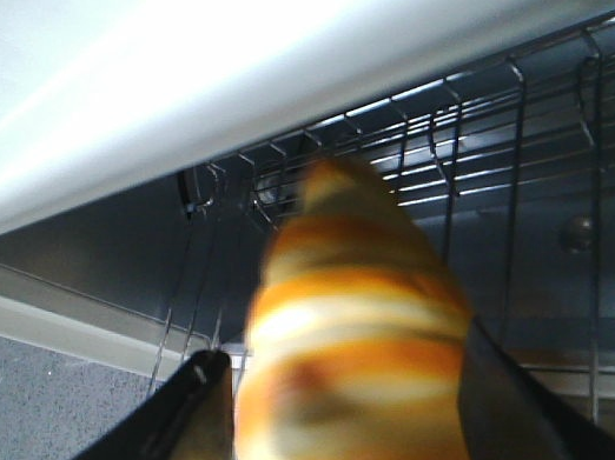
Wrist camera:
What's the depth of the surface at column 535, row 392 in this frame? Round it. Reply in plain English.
The depth is 9 cm.
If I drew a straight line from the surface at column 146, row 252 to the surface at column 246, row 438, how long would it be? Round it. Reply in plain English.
Estimated: 16 cm.
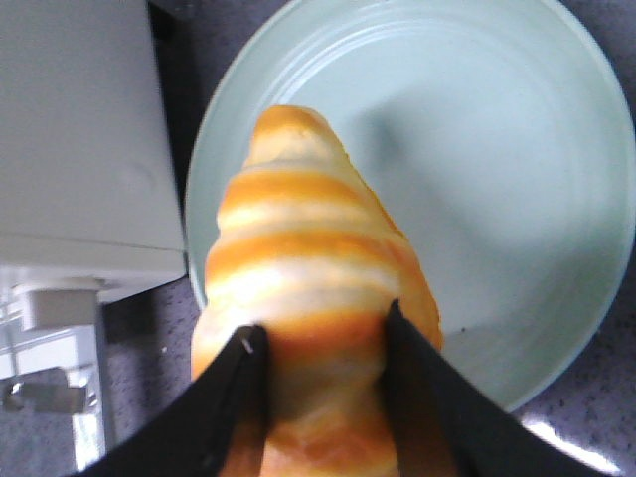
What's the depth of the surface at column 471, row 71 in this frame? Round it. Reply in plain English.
The depth is 20 cm.
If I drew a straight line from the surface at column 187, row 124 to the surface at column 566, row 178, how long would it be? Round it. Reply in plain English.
Estimated: 21 cm.
